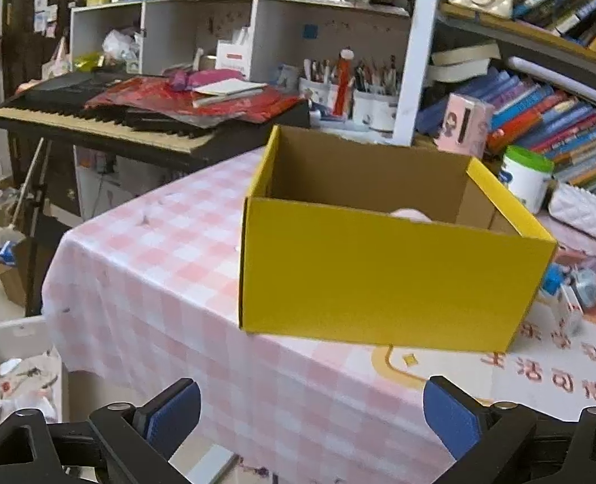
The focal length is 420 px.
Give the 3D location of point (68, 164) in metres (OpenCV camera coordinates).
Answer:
(-1.098, -0.393, 1.796)

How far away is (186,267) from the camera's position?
0.41 meters

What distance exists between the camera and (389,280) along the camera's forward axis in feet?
1.02

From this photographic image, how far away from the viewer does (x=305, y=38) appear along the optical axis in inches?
44.48

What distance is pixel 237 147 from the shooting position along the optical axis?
73.9 centimetres

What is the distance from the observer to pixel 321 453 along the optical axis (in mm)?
357

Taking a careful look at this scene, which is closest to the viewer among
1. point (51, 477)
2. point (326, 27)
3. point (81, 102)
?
point (51, 477)

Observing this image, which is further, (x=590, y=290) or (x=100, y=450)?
(x=590, y=290)

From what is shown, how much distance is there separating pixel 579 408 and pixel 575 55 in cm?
72.1

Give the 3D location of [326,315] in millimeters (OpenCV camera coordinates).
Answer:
(23, 58, 330)

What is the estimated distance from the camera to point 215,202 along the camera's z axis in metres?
0.55

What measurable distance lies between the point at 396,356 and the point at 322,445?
110mm

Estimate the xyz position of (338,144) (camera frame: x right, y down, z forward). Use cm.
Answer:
(4.5, -11.2, 47.8)

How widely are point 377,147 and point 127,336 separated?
361 millimetres

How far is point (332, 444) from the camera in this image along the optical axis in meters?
0.34

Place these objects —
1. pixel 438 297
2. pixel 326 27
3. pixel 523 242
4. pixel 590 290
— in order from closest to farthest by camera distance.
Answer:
1. pixel 523 242
2. pixel 438 297
3. pixel 590 290
4. pixel 326 27

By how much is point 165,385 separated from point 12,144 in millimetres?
2443

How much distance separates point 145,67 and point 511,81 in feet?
3.28

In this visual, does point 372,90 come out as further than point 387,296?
Yes

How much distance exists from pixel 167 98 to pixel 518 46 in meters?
0.74

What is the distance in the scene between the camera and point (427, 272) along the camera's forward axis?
0.30 metres

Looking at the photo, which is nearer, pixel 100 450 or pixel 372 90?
pixel 100 450

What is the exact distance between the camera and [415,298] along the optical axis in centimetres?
31.7
